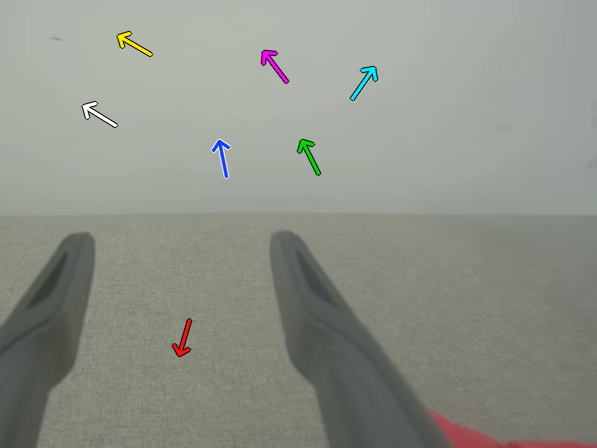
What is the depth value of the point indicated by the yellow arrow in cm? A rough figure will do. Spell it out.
Fifty-one centimetres
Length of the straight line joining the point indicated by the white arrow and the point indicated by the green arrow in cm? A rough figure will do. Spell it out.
Thirty-one centimetres
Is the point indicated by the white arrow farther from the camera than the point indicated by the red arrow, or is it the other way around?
The point indicated by the white arrow
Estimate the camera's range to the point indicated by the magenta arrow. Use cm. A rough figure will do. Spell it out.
Fifty-eight centimetres
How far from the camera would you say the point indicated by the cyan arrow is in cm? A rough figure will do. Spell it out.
Sixty-four centimetres
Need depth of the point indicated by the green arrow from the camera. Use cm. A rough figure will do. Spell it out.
Sixty-six centimetres
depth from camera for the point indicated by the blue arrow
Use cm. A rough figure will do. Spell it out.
Sixty-two centimetres
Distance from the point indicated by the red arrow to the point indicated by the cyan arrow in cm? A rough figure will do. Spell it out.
Fifty centimetres
